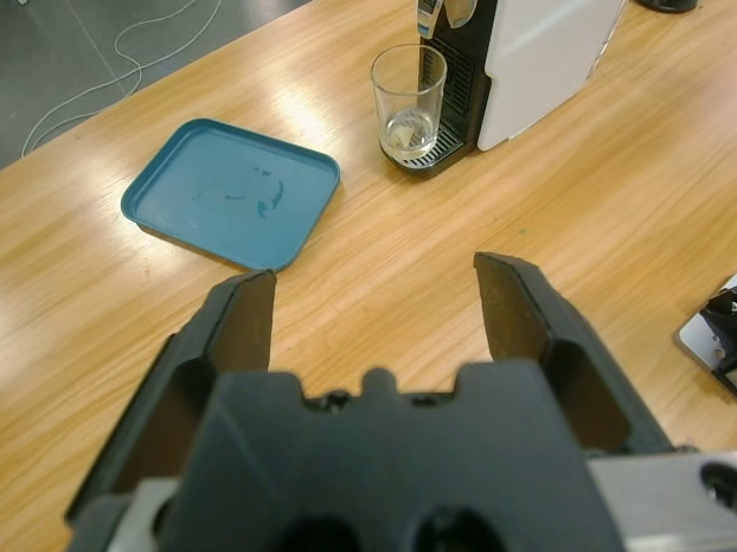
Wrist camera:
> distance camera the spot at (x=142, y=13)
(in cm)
202.2 centimetres
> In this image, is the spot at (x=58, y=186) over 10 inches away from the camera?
Yes
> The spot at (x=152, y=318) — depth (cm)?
37.7 centimetres
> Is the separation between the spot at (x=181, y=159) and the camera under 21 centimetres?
No
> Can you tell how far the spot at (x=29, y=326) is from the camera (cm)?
38.5 centimetres
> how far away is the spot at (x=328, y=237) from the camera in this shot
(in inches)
15.8 inches
